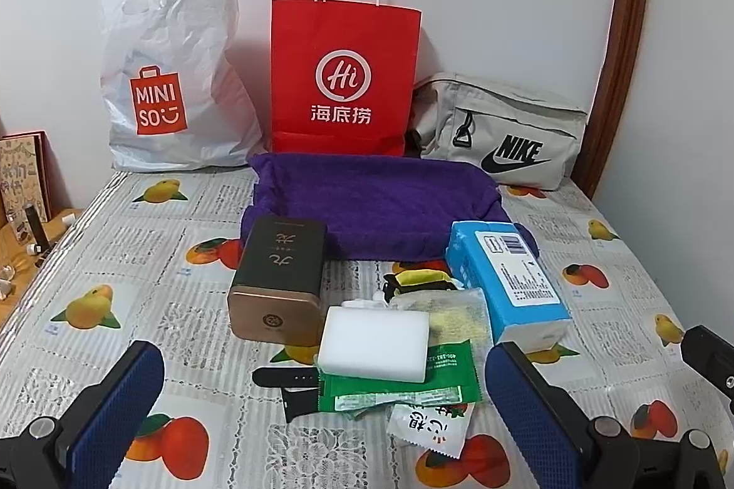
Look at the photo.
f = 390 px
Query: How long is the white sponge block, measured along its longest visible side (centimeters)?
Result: About 7.9 centimetres
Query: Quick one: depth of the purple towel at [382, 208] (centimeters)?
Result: About 54.4 centimetres
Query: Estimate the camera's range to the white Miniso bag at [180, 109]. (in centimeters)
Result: About 50.2 centimetres
